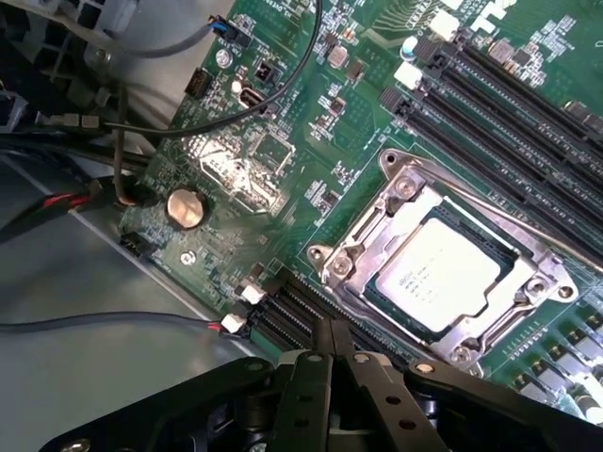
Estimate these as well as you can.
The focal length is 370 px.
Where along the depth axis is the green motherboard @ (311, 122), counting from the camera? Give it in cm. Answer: 16.7
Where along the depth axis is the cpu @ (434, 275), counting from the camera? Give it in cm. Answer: 16.2
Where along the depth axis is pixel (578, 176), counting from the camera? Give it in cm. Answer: 14.4
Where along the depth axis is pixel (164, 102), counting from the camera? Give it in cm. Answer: 19.5
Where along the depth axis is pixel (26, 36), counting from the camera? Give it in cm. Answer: 16.0
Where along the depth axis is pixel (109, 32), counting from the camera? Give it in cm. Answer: 19.3
